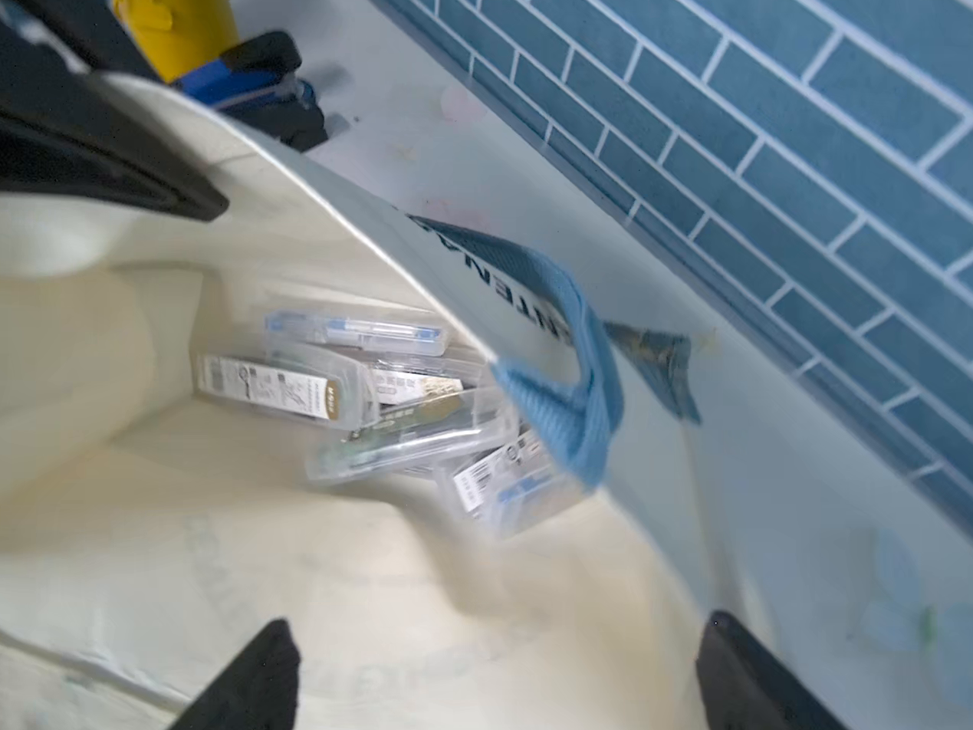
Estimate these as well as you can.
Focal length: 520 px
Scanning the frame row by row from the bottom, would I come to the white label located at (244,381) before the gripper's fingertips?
no
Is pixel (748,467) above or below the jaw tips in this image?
above
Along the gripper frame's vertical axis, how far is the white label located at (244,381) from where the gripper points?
down by 0.077 m
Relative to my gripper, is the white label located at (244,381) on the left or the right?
left
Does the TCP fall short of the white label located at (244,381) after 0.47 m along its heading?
no
